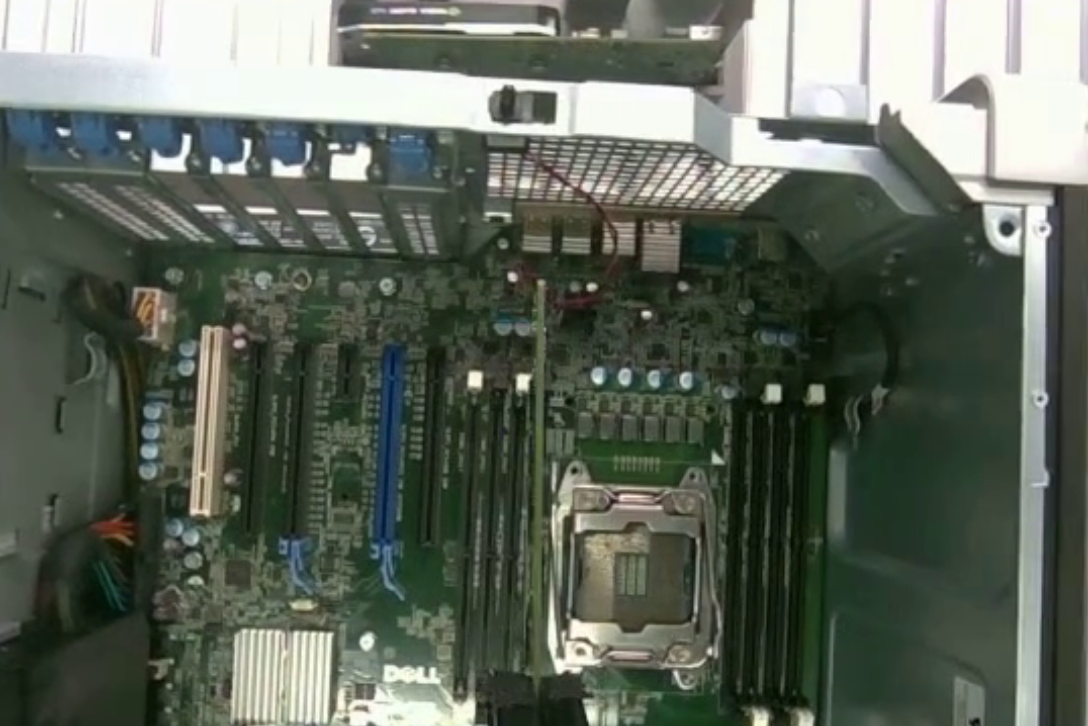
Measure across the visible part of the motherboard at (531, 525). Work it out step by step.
Real size ≈ 30.3 cm
Edges: (163, 533), (821, 520)
Size in pixels = √((821 - 163)² + (533 - 520)²) = 658 px
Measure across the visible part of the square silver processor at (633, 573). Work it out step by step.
Real size ≈ 8.2 cm
Edges: (633, 486), (633, 666)
Size in pixels = 666 - 486 = 180 px
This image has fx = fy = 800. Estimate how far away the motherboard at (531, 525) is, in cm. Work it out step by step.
Depth = focal length · real size / size in pixels = 800 · 30.3 / 658 = 36.8 cm
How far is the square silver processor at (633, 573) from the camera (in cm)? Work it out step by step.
Depth = focal length · real size / size in pixels = 800 · 8.2 / 180 = 36.4 cm
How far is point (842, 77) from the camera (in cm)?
40.7
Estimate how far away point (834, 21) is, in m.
0.409
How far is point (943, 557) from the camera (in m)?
0.277
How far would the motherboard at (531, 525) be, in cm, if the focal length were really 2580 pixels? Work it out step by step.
Depth = focal length · real size / size in pixels = 2580 · 30.3 / 658 = 118.8 cm
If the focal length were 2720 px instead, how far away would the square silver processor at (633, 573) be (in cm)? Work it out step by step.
Depth = focal length · real size / size in pixels = 2720 · 8.2 / 180 = 123.9 cm
